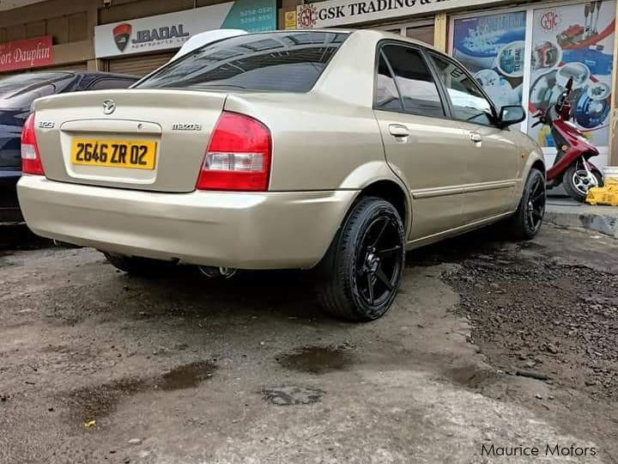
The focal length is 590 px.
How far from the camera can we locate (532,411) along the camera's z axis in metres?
2.16

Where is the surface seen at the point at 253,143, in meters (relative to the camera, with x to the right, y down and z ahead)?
(-0.23, -0.36, 2.44)

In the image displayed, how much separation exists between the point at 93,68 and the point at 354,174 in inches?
507

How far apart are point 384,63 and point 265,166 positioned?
1.30m

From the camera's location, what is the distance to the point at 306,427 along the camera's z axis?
2.00 m

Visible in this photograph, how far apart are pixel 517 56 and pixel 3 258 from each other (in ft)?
23.5

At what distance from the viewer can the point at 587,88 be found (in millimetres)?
7977

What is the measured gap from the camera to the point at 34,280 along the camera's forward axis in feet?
13.2

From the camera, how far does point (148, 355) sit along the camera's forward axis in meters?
2.68

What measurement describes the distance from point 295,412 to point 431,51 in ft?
9.03

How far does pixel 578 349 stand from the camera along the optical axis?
2.83m

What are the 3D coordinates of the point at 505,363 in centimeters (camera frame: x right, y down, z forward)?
(87, 58, 262)

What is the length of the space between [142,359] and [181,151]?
3.06 feet

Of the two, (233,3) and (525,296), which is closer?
(525,296)

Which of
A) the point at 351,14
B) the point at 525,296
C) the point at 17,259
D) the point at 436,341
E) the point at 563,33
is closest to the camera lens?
the point at 436,341

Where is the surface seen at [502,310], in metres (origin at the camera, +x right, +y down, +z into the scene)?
(1.10, 0.45, 3.38)

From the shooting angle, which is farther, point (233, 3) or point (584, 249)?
point (233, 3)

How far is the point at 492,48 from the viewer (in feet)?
28.6

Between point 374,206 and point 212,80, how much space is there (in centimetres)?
106

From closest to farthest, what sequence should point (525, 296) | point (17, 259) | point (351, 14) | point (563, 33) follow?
point (525, 296) → point (17, 259) → point (563, 33) → point (351, 14)

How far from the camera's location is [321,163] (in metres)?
2.68

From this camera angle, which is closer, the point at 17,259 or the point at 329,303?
the point at 329,303

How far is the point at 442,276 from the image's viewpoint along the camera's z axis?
4129 millimetres
